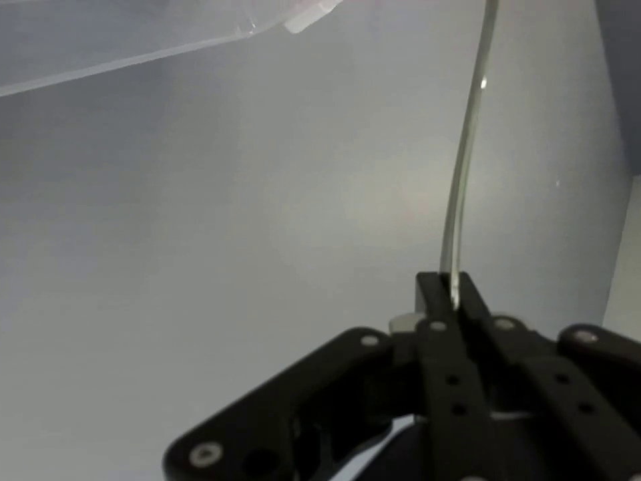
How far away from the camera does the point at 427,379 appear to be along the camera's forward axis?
0.097 metres

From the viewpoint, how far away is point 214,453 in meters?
0.086

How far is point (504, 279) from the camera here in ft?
3.094

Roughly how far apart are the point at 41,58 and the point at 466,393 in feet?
1.208

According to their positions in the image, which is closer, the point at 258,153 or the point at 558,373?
the point at 558,373

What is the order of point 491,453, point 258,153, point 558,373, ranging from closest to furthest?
point 491,453, point 558,373, point 258,153

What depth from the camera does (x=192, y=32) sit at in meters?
0.442

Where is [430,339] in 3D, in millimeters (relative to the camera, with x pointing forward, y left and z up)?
(119, -27, -25)

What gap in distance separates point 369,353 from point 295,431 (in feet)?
0.091

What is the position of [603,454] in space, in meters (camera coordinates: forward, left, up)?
(0.072, -0.043, -0.033)

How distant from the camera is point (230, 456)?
86 millimetres

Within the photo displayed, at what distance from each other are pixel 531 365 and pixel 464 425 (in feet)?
0.086

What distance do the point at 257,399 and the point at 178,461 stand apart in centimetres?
2.1

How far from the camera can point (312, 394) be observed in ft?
0.329

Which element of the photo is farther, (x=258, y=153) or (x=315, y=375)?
(x=258, y=153)

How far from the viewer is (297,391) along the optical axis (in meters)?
0.101

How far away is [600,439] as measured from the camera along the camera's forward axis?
0.076 m

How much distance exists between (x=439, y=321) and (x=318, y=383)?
1.66 inches

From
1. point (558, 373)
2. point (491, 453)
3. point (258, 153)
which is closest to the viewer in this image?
point (491, 453)

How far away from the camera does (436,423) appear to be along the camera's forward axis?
0.273 ft

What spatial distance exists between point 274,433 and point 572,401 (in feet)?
0.181

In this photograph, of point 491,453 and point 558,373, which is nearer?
point 491,453

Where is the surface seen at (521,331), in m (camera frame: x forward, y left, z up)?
(0.121, -0.051, -0.023)
